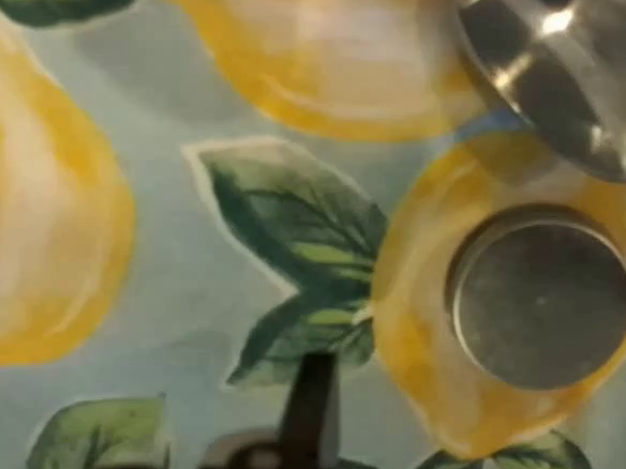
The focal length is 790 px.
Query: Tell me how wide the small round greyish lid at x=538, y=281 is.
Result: The small round greyish lid at x=538, y=281 is roughly 4.1 centimeters across.
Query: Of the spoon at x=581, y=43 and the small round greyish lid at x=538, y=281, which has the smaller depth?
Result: From the camera's viewpoint, the closer of the spoon at x=581, y=43 and the small round greyish lid at x=538, y=281 is the spoon.
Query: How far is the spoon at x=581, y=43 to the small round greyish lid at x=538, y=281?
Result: From the spoon at x=581, y=43 to the small round greyish lid at x=538, y=281 it is 5.3 centimeters.
